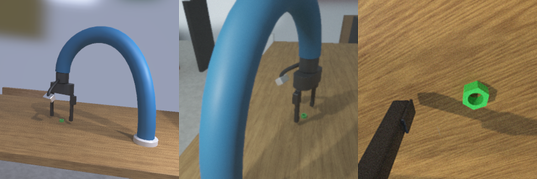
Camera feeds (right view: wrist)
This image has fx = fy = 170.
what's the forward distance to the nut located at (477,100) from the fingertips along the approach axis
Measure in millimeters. roughly 10 millimeters
